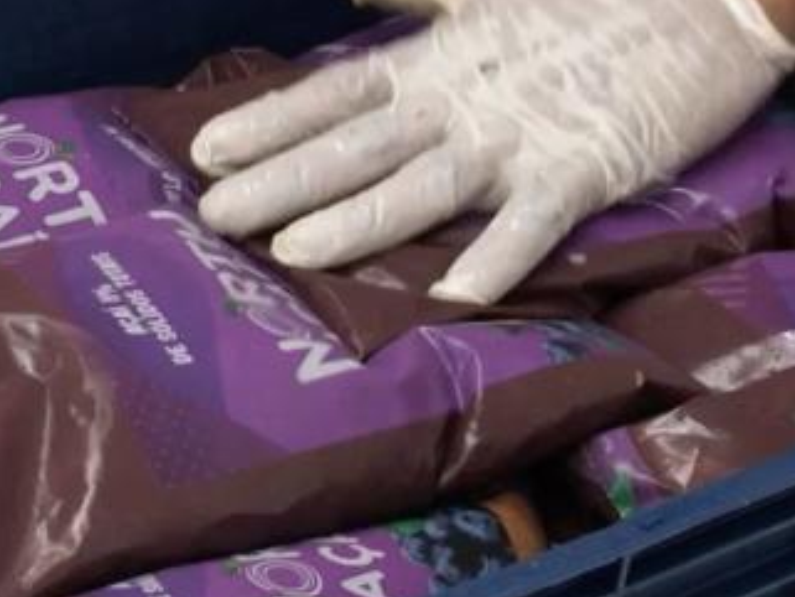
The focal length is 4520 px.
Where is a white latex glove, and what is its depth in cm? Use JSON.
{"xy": [506, 95], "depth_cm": 160.0}
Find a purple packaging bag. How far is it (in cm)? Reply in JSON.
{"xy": [186, 405], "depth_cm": 147.4}
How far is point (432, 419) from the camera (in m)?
1.494
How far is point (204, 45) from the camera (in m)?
1.731
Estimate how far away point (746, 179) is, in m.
1.614
